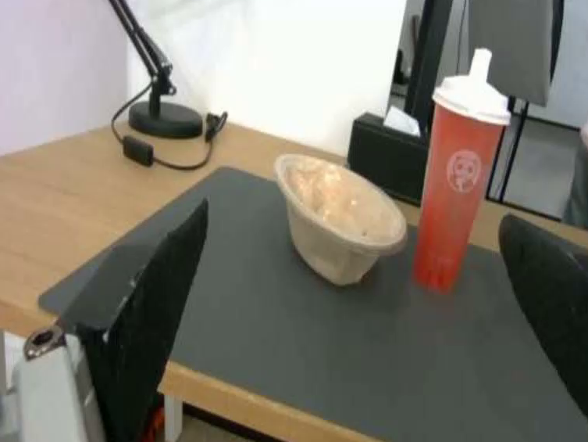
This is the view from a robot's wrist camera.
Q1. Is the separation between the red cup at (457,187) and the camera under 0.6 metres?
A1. Yes

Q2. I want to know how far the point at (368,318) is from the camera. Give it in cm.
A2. Seen from the camera, the point at (368,318) lies at a depth of 40.2 centimetres.

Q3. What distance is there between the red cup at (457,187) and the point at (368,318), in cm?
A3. The distance separating the red cup at (457,187) and the point at (368,318) is roughly 15.5 centimetres.

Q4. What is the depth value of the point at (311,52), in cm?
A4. The point at (311,52) sits 88.6 centimetres from the camera.

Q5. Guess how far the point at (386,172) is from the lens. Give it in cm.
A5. The depth of the point at (386,172) is 72.4 centimetres.

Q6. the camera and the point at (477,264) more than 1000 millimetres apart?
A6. No

